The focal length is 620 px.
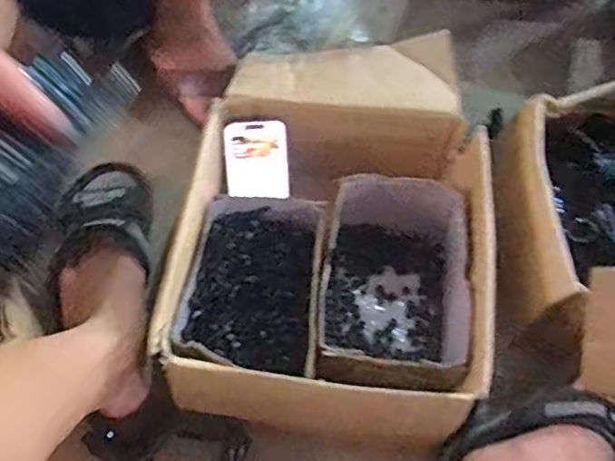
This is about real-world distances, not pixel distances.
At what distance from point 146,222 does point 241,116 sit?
167mm

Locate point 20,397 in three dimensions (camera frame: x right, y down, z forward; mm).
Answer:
(-191, 112, 415)

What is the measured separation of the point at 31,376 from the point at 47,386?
0.071ft

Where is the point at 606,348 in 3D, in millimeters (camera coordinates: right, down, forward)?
(269, 106, 560)

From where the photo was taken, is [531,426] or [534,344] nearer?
[531,426]

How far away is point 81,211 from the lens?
0.700m

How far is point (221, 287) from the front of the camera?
641mm

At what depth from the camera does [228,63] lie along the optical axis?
79.6 cm

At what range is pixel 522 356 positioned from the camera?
66.7 centimetres

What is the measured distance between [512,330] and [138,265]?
0.412 meters

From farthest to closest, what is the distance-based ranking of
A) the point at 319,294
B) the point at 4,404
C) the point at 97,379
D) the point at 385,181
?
the point at 385,181, the point at 319,294, the point at 97,379, the point at 4,404

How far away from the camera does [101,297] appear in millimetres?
623

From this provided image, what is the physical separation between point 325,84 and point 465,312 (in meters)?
0.296

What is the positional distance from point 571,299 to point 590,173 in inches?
7.75

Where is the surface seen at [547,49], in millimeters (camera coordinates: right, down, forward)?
(373, -281, 968)

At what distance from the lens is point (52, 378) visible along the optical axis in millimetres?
455

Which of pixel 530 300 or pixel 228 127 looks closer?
pixel 530 300

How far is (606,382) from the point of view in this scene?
57.1 cm

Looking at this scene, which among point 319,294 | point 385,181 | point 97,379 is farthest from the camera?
point 385,181

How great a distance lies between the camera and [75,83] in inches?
9.41

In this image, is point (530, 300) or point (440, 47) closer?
point (530, 300)

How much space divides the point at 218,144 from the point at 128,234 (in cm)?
13.9

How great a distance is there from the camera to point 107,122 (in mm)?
257
